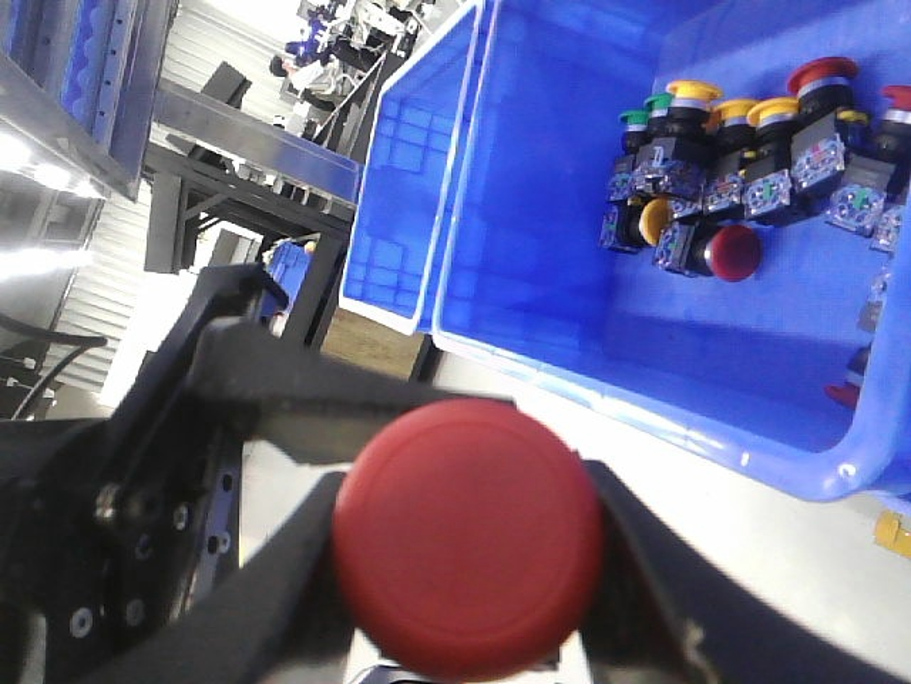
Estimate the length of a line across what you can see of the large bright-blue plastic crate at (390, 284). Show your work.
True size: about 31.8 cm
Edges: (383, 320), (440, 31)
Apparent size = sqrt((440 - 383)^2 + (320 - 31)^2) = 295 px
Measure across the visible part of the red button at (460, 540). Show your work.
True size: about 3.5 cm
Edges: (333, 540), (602, 540)
Apparent size = 602 - 333 = 269 px
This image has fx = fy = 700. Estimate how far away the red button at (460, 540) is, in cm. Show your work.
Depth = focal length * true size / apparent size = 700 * 3.5 / 269 = 9.1 cm
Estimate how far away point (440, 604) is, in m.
0.090
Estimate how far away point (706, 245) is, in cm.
48.7
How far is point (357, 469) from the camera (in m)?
0.100
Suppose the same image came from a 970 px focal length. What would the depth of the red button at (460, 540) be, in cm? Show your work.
Depth = focal length * true size / apparent size = 970 * 3.5 / 269 = 12.6 cm
